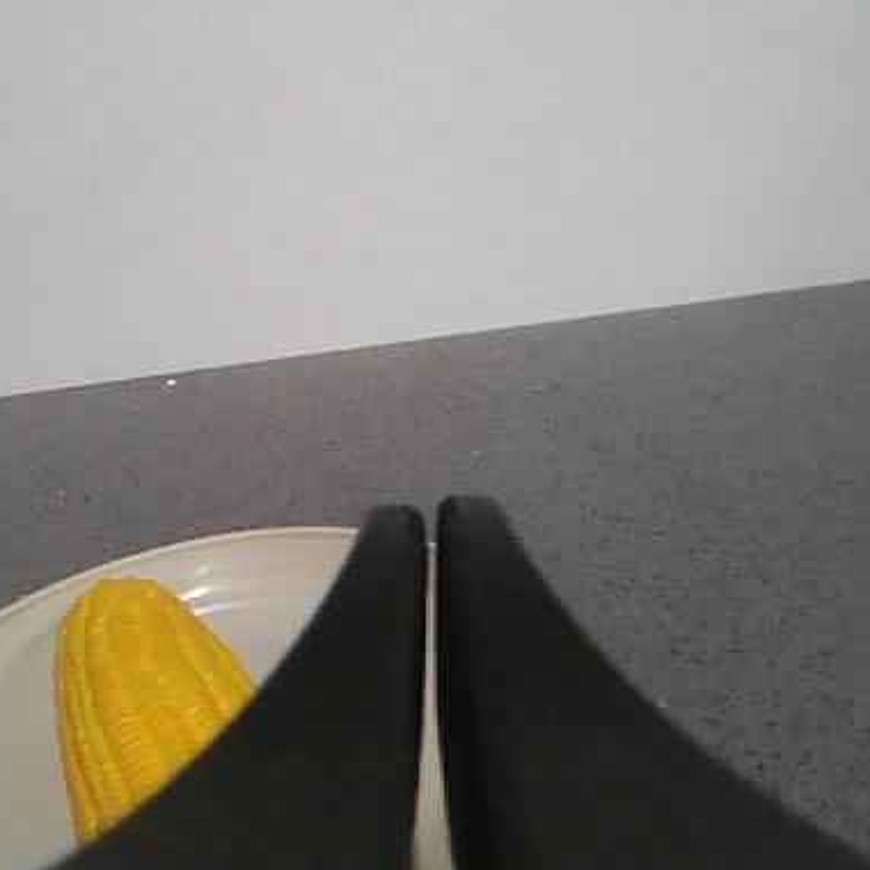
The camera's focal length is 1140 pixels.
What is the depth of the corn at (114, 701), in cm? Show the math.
Physical span ≈ 5.1 cm
Edges: (62, 754), (198, 618)
Apparent span = √((198 − 62)² + (754 − 618)²) = 192 px
Depth = focal length × physical span ÷ apparent span = 1140 × 5.1 ÷ 192 = 30.3 cm
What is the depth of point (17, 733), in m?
0.319
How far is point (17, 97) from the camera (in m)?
0.627
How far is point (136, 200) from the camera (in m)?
0.647
